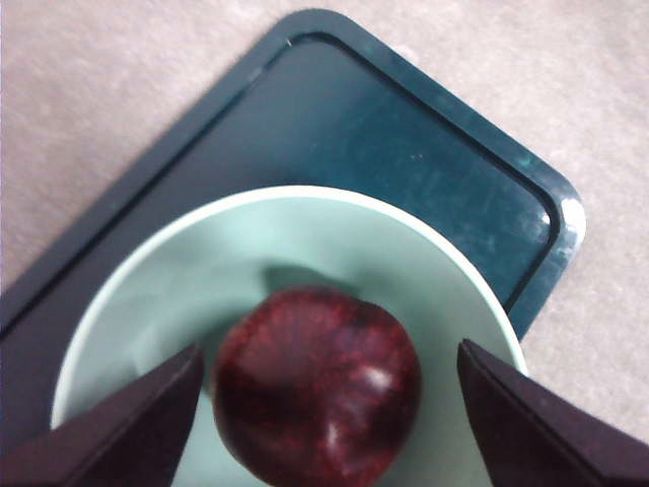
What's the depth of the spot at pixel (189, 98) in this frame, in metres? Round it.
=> 0.20 metres.
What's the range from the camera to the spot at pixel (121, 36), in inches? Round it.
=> 8 inches.
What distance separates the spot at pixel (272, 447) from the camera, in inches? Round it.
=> 5 inches.
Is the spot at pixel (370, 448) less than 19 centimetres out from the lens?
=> Yes.
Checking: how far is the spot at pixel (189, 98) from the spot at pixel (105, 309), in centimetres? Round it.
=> 11 centimetres.
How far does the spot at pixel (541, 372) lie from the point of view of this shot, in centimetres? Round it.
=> 19 centimetres.
